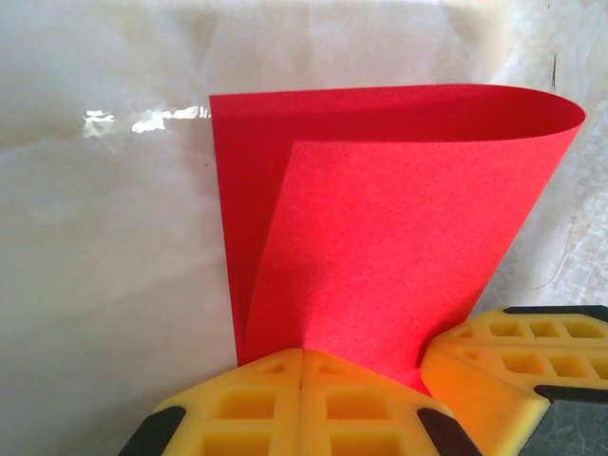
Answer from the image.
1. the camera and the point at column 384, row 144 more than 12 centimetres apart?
No
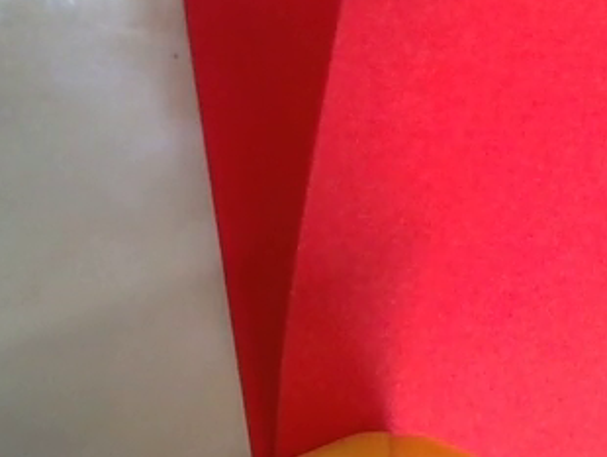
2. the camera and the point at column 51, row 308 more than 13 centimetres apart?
No
